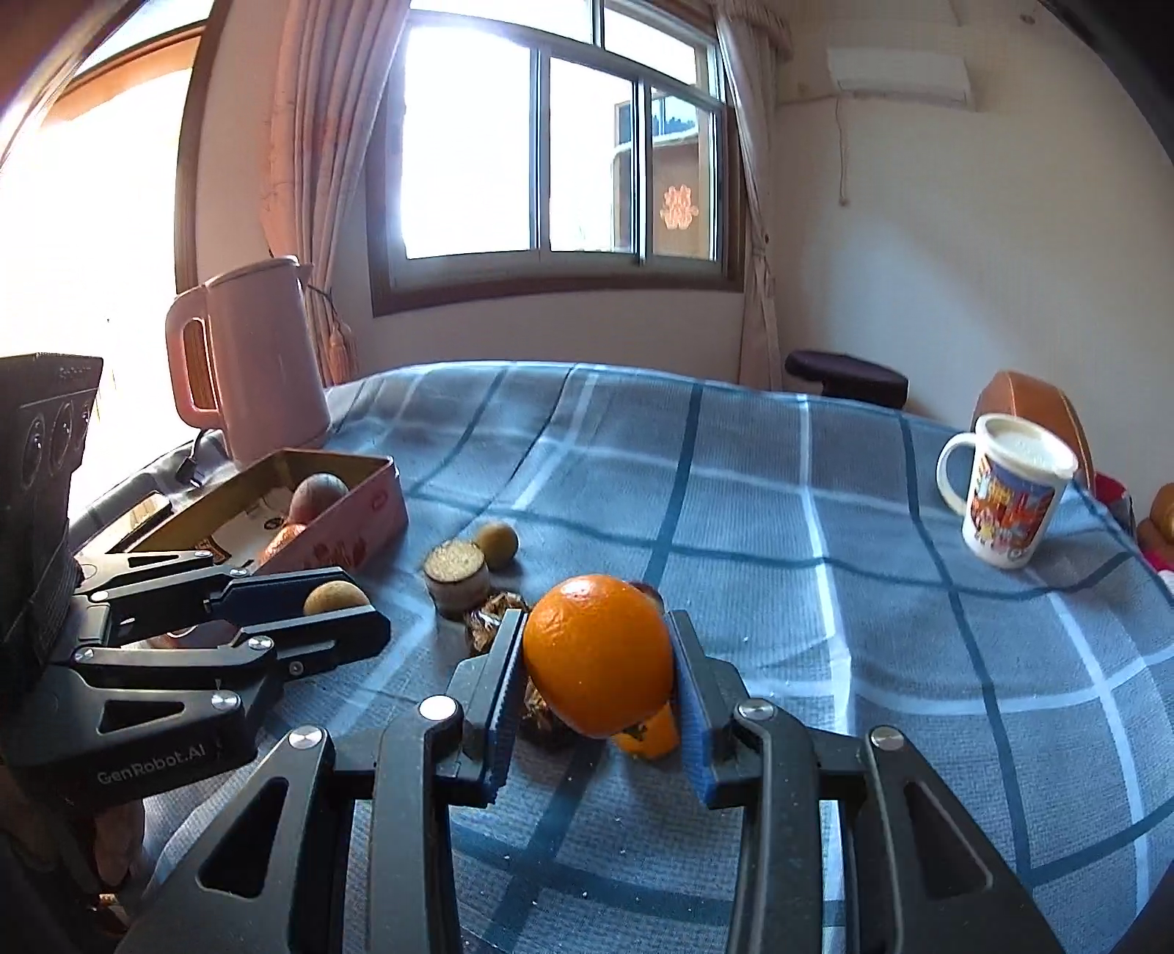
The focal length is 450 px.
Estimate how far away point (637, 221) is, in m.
1.610
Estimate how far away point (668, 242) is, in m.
1.825
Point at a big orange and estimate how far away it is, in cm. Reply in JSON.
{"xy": [599, 654], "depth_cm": 9.2}
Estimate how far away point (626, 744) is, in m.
0.151
